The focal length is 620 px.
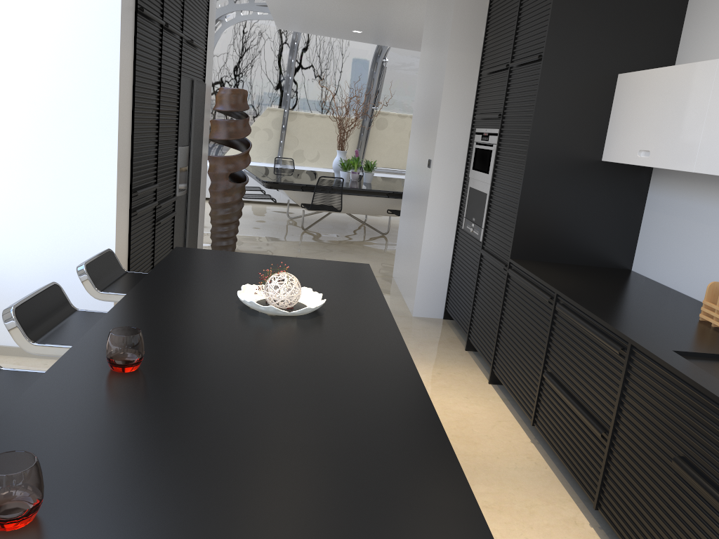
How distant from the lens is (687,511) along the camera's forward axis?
6.78 feet

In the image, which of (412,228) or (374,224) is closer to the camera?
(412,228)

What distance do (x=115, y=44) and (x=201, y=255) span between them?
4.32 feet

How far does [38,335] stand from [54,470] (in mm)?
1073

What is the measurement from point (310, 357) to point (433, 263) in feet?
11.8

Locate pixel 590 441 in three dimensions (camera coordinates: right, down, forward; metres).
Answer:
(1.01, 0.76, 2.74)

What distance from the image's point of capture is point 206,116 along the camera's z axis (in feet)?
20.0

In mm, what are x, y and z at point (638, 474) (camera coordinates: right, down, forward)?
(1057, 775, 2357)

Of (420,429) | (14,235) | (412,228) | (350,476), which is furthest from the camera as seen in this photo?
(412,228)

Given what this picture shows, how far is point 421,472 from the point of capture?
1318mm

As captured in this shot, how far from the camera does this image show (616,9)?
364 cm

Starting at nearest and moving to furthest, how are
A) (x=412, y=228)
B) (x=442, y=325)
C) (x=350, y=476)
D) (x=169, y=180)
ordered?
(x=350, y=476), (x=169, y=180), (x=442, y=325), (x=412, y=228)

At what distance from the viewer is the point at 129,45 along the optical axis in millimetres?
3547

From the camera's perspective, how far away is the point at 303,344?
2.00 meters

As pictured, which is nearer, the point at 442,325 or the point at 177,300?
the point at 177,300

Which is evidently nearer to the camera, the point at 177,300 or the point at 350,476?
the point at 350,476

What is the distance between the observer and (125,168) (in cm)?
368

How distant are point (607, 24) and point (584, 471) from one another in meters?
2.54

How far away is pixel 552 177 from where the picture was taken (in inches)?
151

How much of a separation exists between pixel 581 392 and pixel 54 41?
3.25 meters

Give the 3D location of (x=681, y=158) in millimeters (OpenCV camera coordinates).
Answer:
(1568, -539, 3033)

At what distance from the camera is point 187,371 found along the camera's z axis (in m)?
1.69

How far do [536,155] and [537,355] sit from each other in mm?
1239
